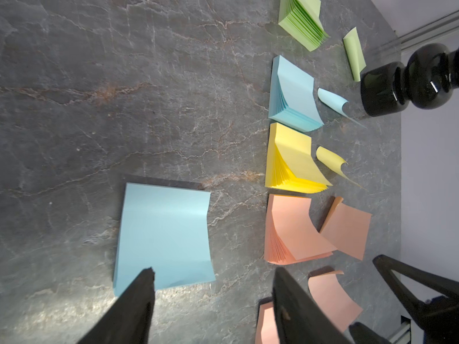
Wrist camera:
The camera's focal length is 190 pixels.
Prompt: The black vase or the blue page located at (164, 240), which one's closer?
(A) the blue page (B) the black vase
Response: A

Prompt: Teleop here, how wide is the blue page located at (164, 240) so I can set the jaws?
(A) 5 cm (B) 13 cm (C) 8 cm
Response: C

